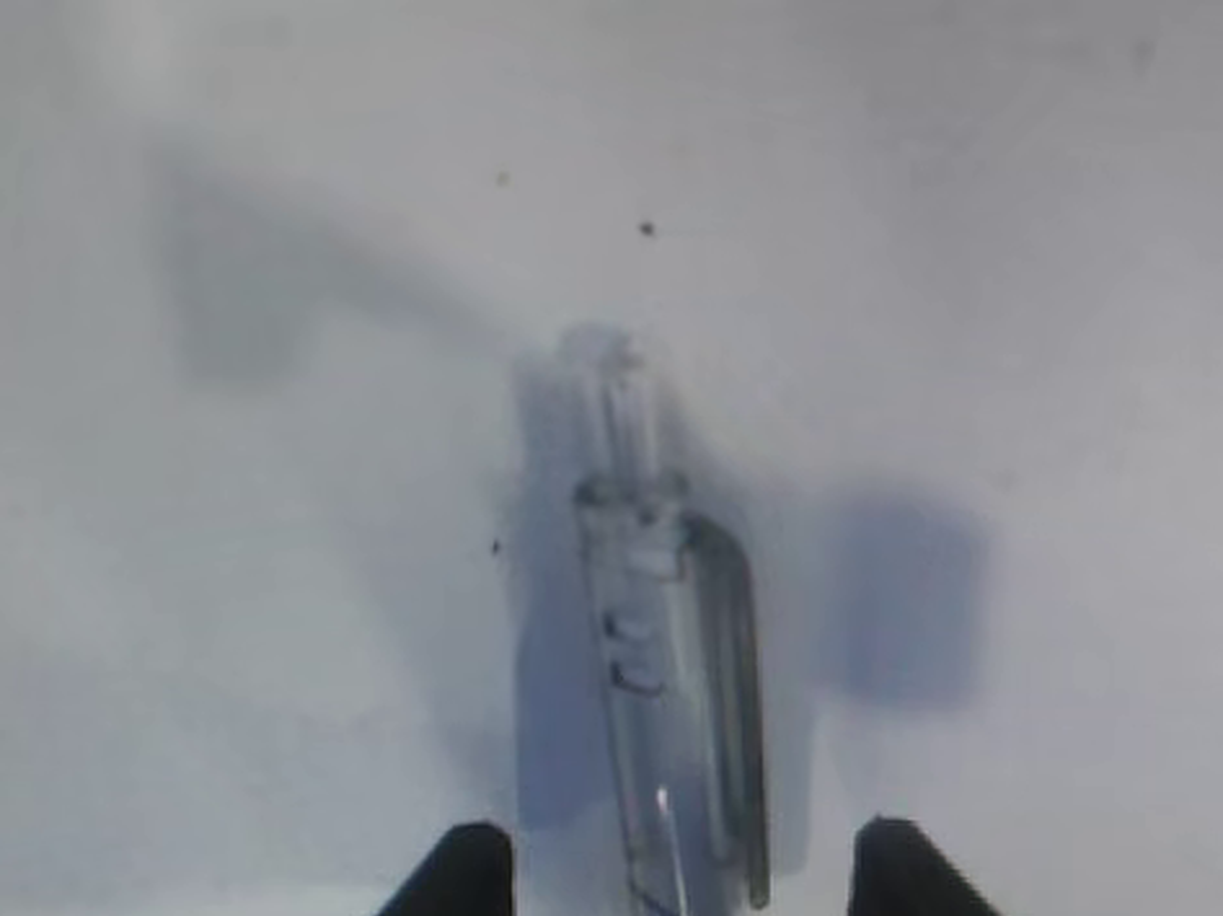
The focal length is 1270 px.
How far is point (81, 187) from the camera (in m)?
0.109
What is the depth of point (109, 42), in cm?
10.5
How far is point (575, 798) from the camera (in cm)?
13.0
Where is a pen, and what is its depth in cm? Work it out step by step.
Location: (668, 575)
Edge pixels: (618, 798), (764, 782)
Apparent size = √((764 − 618)² + (798 − 782)²) = 147 px
Actual size ≈ 1.4 cm
Distance from the camera = focal length × actual size / apparent size = 1270 × 1.4 / 147 = 12.1 cm
